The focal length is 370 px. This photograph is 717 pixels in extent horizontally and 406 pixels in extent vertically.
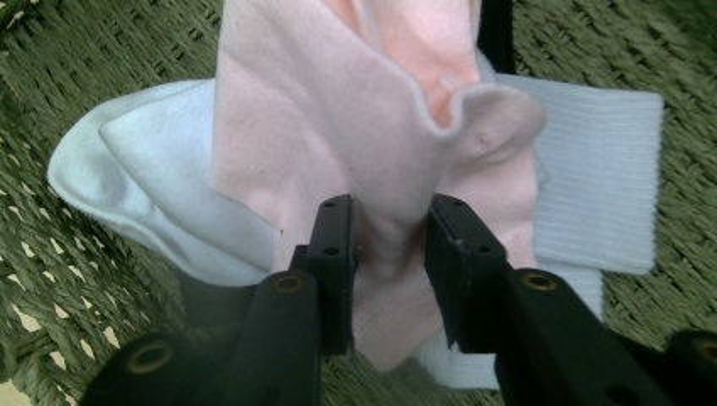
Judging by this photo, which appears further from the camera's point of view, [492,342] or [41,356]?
[41,356]

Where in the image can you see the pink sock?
[381,127]

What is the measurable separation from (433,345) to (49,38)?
0.217 meters

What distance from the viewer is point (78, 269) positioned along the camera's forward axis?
0.446 ft

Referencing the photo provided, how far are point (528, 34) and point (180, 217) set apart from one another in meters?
0.155

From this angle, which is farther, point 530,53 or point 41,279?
point 530,53

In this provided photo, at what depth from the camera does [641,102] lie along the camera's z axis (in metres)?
0.138

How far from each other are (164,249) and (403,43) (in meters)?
0.111

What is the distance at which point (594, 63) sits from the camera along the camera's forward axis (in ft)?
0.490

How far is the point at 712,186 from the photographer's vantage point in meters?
0.147

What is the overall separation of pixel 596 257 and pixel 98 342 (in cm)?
17.8

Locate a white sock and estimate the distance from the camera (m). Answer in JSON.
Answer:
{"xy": [604, 170], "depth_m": 0.138}

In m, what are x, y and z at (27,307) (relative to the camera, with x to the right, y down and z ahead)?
(-0.100, 0.031, 0.110)

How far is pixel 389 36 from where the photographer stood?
0.091 meters

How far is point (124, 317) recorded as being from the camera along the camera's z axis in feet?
0.456

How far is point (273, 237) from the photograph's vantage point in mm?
128

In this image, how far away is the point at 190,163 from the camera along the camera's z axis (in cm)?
12.7

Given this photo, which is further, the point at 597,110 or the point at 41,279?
the point at 597,110

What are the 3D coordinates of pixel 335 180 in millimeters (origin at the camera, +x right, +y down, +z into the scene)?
(-6, -6, 100)
